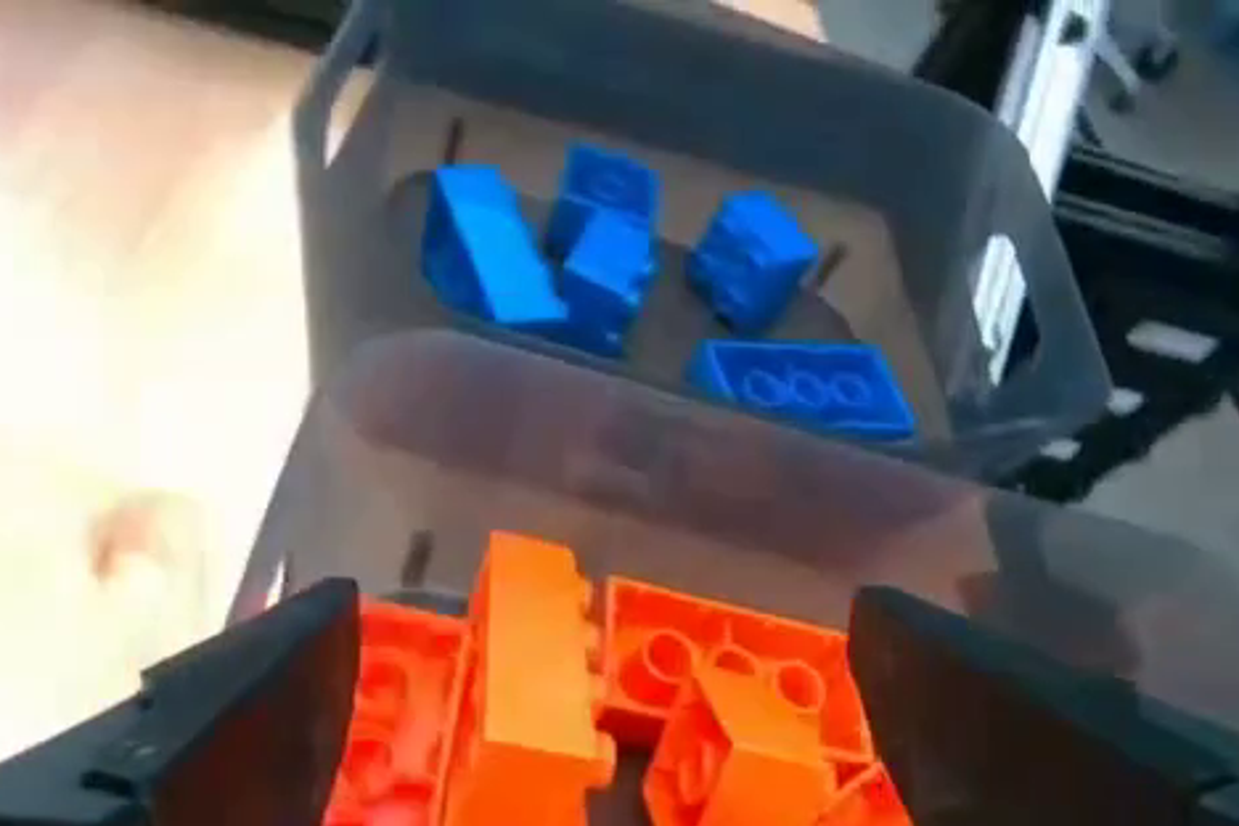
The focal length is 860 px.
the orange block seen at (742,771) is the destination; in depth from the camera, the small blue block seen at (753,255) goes closer
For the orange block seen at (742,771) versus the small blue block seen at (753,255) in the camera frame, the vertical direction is down.
